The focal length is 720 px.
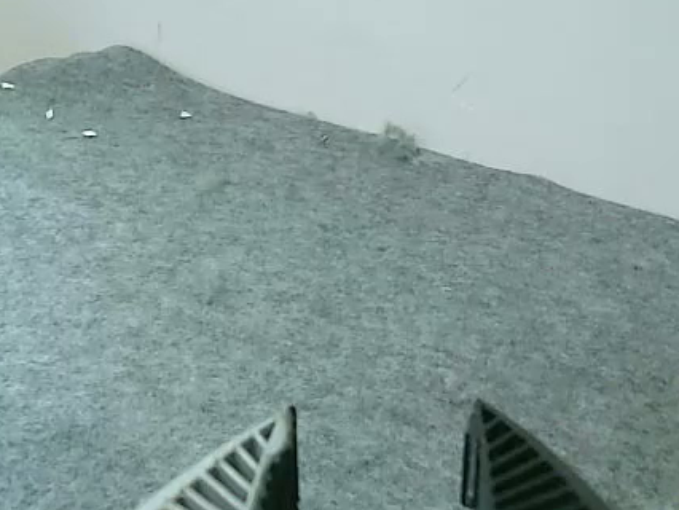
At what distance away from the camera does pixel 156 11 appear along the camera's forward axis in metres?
0.597

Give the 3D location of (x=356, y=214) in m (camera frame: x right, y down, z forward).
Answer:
(0.011, -0.025, 0.454)

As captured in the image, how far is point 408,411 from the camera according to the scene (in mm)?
321

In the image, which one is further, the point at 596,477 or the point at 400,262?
the point at 400,262

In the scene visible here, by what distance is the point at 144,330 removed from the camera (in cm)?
36.0

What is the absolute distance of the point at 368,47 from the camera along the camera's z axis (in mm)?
525

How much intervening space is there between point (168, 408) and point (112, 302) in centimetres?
8.5

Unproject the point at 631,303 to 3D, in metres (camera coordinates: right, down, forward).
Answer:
(0.163, 0.027, 0.394)

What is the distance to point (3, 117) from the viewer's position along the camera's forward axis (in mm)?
540

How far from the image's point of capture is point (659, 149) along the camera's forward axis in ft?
1.518

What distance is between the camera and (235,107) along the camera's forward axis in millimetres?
564

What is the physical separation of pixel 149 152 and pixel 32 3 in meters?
0.251

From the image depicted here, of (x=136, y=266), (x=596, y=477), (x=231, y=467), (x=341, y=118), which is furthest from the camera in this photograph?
(x=341, y=118)

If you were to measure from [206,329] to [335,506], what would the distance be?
124mm

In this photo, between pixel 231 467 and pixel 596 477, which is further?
pixel 596 477

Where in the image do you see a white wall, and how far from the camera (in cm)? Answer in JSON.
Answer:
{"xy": [502, 32], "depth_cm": 47.4}

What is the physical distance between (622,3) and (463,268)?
0.184m

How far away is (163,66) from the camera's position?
620 mm
